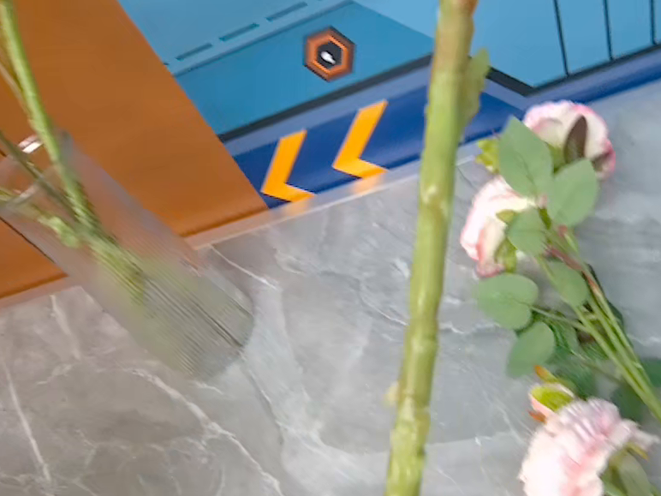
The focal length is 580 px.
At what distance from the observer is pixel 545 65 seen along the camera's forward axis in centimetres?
49.6

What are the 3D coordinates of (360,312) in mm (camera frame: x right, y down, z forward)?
(26, 50, 470)

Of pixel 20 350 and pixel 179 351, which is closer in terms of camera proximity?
pixel 179 351

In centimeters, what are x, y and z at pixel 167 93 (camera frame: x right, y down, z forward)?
(-14.2, -12.6, 54.9)

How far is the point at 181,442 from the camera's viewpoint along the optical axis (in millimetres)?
475

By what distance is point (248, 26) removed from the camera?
1.636 ft

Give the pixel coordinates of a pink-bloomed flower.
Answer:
(426, 295)

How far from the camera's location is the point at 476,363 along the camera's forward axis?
0.391 metres

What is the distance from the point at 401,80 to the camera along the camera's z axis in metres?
0.519

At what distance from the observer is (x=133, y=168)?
24.21 inches

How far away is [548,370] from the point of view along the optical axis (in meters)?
0.357

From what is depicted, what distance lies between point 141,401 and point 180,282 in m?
0.133

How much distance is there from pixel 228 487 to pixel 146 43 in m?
0.344

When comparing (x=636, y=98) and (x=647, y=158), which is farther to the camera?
(x=636, y=98)

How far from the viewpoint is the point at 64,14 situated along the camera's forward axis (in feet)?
1.653

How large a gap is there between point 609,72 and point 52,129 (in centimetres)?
43.5

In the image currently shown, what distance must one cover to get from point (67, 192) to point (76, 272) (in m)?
0.068

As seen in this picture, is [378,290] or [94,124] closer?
[378,290]
